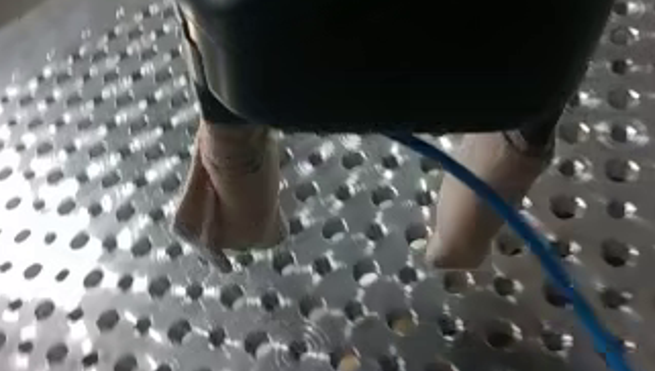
Please tell me the depth of the spot at pixel (170,27) as seen from the camera. Answer in centimetres.
29.4 cm
depth from camera for the spot at pixel (619,164)
Answer in centimetres.
18.8 cm
Work out how far the spot at pixel (29,68) is from the camera's viewpoint. Answer in centimetres.
30.8 cm
Is it the spot at pixel (315,166) or the spot at pixel (576,329) that's farther from the camera?
The spot at pixel (315,166)
